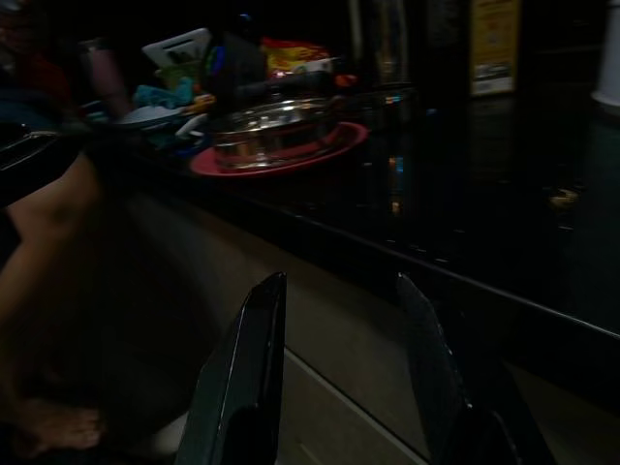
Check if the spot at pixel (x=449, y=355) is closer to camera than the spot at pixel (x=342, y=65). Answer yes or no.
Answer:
yes
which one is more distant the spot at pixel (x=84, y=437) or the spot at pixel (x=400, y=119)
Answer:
the spot at pixel (x=84, y=437)
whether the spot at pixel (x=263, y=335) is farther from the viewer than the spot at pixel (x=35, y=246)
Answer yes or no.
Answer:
no
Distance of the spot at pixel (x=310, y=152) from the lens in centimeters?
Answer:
41.1 centimeters
